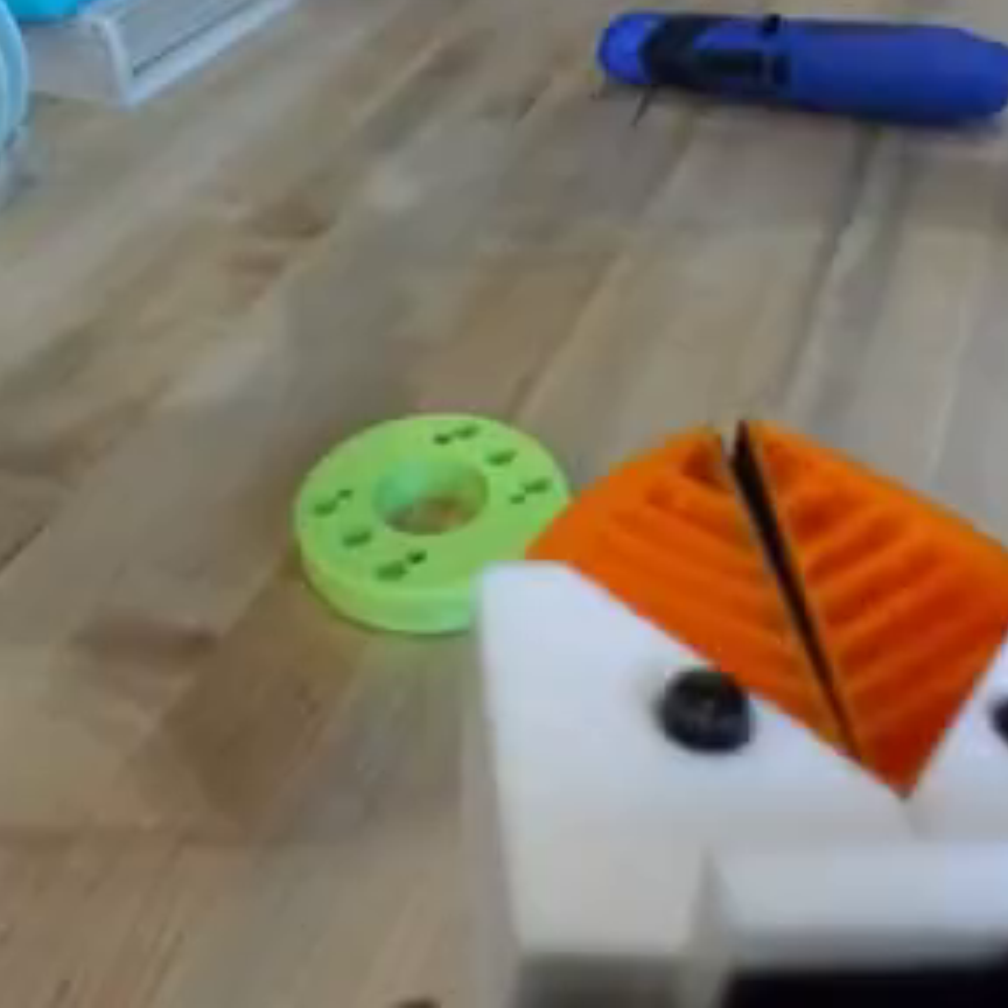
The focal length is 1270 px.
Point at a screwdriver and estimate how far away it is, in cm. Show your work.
Pixel: (813, 64)
Edge pixels: (816, 113), (821, 18)
Size in the image = √((821 − 816)² + (113 − 18)²) = 95 px
Actual size ≈ 4.6 cm
Depth = focal length × actual size ÷ size in the image = 1270 × 4.6 ÷ 95 = 61.5 cm
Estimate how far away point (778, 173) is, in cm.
60.1
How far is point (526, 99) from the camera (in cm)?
69.6
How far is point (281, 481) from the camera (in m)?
0.456
